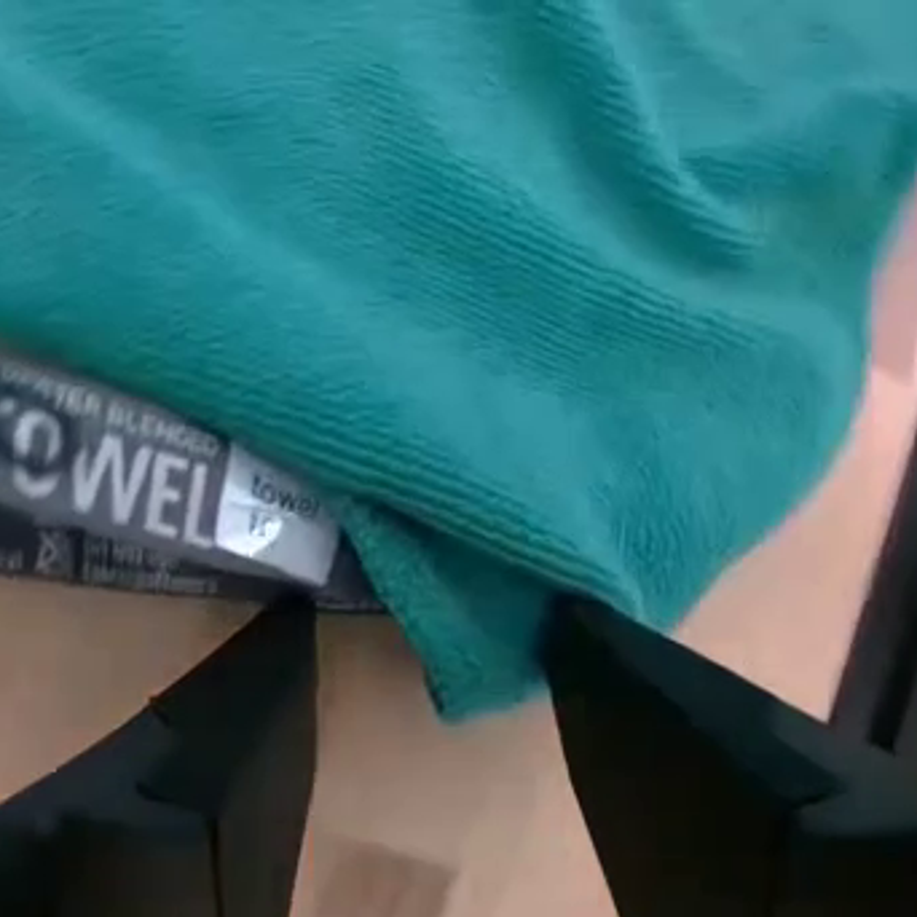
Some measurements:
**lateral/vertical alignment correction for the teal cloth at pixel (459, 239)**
Correction is 2 mm to the right and 47 mm up.

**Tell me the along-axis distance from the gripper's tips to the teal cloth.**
It's 21 mm.

